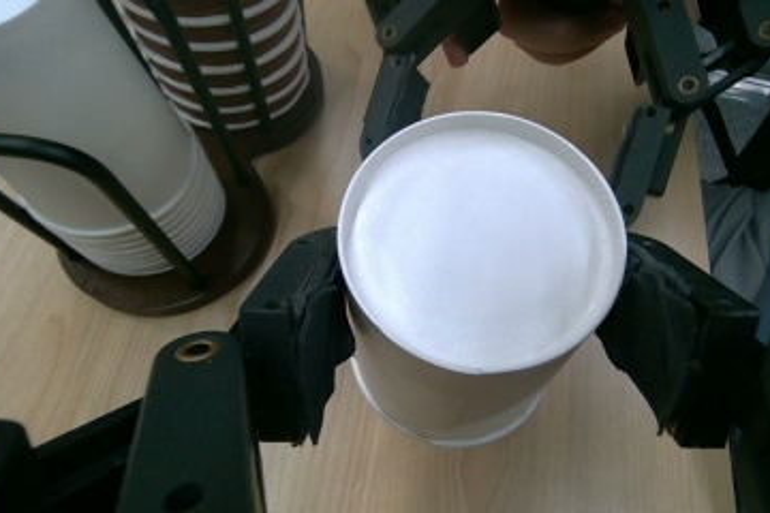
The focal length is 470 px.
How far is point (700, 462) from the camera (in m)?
0.234
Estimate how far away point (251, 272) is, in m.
0.252
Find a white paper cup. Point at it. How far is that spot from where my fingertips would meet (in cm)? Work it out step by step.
Where the fingertips would meet: at (467, 264), depth ≈ 11.2 cm
White paper cup: at (484, 238), depth ≈ 9.0 cm
Ahead = object depth − fingertip depth = 9.0 − 11.2 = -2.2 cm
Right of the fingertips ≈ 0.2 cm
Down from the fingertips ≈ -0.5 cm
Distance = √(ahead² + right² + down²) = √((-2.2)² + 0.2² + (-0.5)²) = 2.3 cm
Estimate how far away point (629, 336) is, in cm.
9.2
